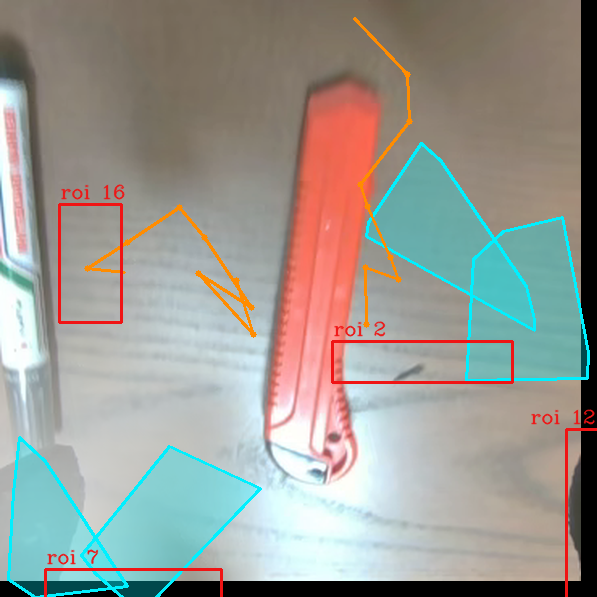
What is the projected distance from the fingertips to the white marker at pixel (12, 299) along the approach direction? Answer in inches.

3 inches

